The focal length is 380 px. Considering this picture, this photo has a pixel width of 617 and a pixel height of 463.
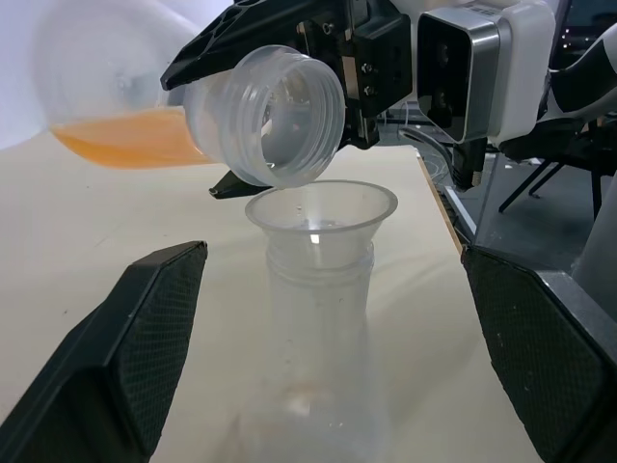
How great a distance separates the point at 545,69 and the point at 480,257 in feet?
0.252

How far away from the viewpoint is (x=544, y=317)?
6.8 cm

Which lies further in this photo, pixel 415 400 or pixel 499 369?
pixel 415 400

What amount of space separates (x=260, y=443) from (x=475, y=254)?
155mm

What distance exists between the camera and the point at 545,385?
67mm

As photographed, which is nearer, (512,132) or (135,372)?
(135,372)

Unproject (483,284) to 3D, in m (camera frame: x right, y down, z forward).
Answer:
(0.042, 0.012, 0.091)

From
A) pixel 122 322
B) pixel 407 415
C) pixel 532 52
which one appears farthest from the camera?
pixel 407 415

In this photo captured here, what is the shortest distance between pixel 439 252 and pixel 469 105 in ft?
0.792

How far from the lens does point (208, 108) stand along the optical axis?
0.127 meters

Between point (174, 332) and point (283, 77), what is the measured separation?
0.089 m

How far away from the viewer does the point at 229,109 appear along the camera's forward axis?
0.125 meters

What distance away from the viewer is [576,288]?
0.228 ft

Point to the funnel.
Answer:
(322, 207)

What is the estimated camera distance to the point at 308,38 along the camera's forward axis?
0.437ft

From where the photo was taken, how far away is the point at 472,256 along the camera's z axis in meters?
0.098

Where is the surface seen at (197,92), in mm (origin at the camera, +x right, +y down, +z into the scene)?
(-37, -47, 126)

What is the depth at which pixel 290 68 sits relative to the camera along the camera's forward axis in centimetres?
12.2
